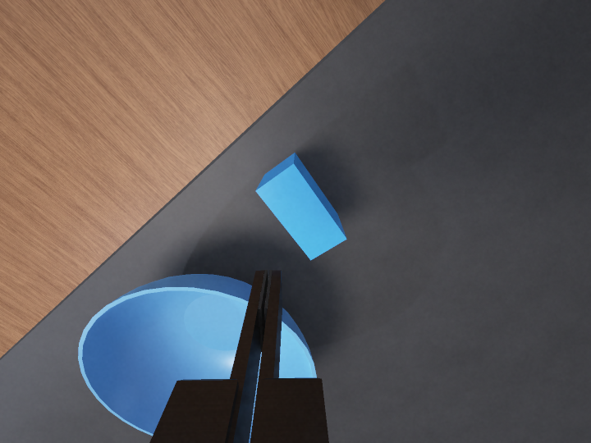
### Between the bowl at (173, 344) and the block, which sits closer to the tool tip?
block

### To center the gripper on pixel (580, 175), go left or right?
right

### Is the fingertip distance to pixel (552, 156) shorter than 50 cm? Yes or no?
yes

